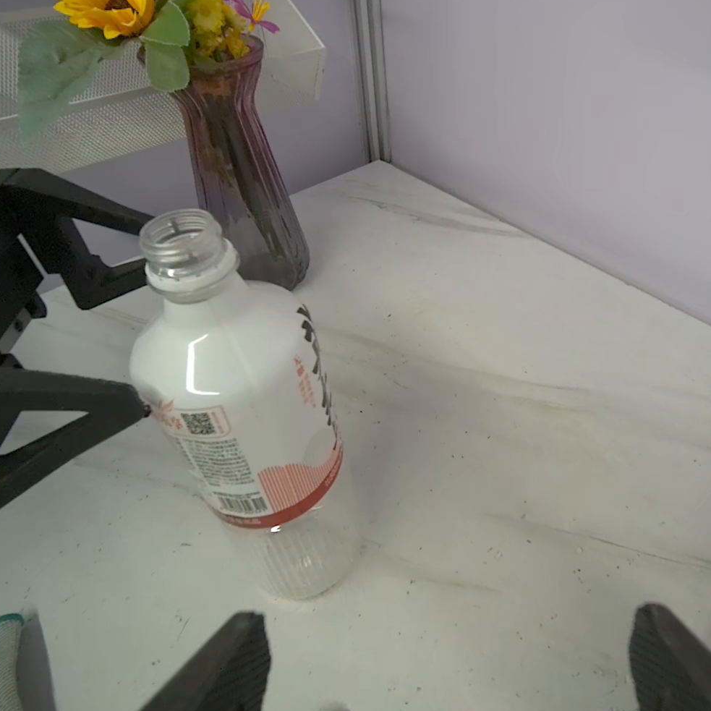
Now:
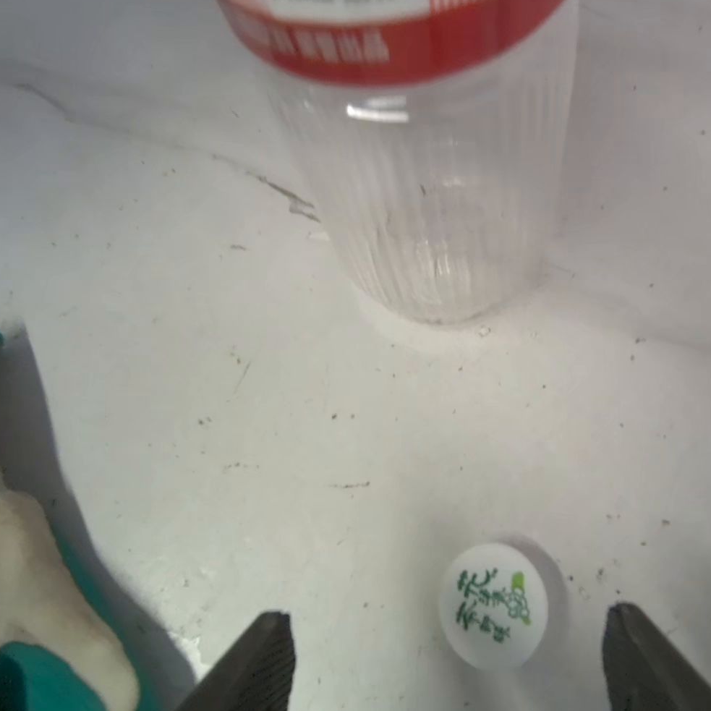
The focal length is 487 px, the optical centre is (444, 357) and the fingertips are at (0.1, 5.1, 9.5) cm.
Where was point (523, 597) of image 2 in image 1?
out of view
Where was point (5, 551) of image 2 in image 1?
out of view
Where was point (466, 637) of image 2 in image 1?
out of view
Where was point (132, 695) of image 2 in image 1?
out of view
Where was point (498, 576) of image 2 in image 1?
out of view
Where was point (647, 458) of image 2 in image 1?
[411, 651]
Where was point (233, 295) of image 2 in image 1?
[180, 576]
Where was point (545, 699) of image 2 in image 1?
out of view
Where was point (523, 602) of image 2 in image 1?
out of view
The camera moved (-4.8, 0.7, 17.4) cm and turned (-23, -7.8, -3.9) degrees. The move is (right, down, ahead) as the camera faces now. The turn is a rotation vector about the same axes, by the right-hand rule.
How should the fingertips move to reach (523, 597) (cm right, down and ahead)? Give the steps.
Same point in image 1: out of view, so can't triangulate
Estimated depth: about 13.2 cm
Right of the camera: about 2.2 cm
Down from the camera: about 6.1 cm
Offset = (right, down, depth) - fingertips = (2.2, 6.1, 13.2) - (0.1, 5.1, 9.5) = (2.1, 1.0, 3.7) cm
Would closing now pinch that exact spot? no
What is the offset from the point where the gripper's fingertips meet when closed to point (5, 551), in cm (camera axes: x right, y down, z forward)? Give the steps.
Same point in image 1: out of view, so can't triangulate
Estimated depth: about 14.3 cm
Right of the camera: about -12.9 cm
Down from the camera: about 5.4 cm
Offset = (right, down, depth) - fingertips = (-12.9, 5.4, 14.3) - (0.1, 5.1, 9.5) = (-13.0, 0.3, 4.8) cm
Would closing now pinch that exact spot? no
